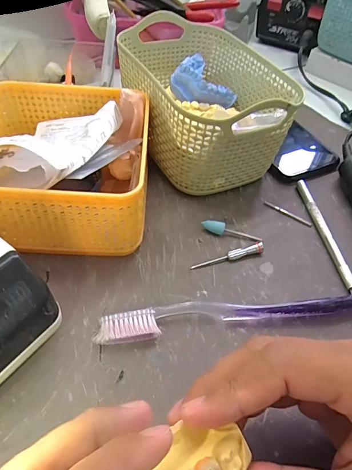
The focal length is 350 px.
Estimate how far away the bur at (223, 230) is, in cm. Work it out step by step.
Opposite edges: (203, 228), (259, 238)
True size parallel to the image plane ≈ 4.6 cm
Apparent size = √((259 − 203)² + (238 − 228)²) = 57 px
Depth = focal length × true size / apparent size = 350 × 4.6 / 57 = 28.2 cm
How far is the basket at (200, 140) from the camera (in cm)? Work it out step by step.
Opposite edges: (123, 87), (301, 87)
True size parallel to the image plane ≈ 16.7 cm
Apparent size = 301 − 123 = 178 px
Depth = focal length × true size / apparent size = 350 × 16.7 / 178 = 32.8 cm
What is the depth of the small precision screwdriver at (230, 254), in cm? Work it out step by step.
Opposite edges: (190, 269), (263, 246)
True size parallel to the image plane ≈ 5.9 cm
Apparent size = √((263 − 190)² + (269 − 246)²) = 77 px
Depth = focal length × true size / apparent size = 350 × 5.9 / 77 = 26.8 cm
